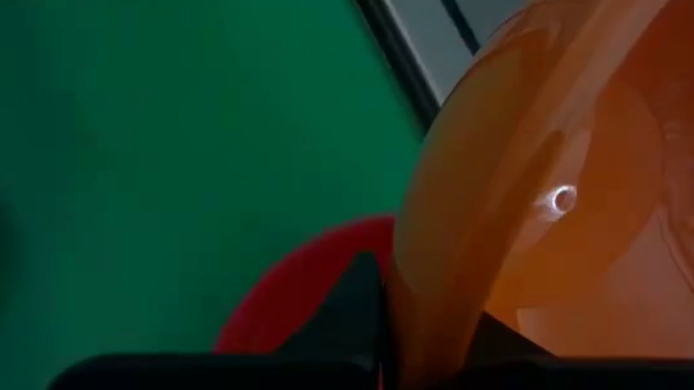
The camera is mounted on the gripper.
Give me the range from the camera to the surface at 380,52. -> roughly 42.5cm
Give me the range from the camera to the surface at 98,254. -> roughly 28.6cm
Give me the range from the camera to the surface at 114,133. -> roughly 31.5cm
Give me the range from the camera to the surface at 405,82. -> roughly 41.8cm
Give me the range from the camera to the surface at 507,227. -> roughly 6.4cm
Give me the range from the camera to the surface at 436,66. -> roughly 42.0cm
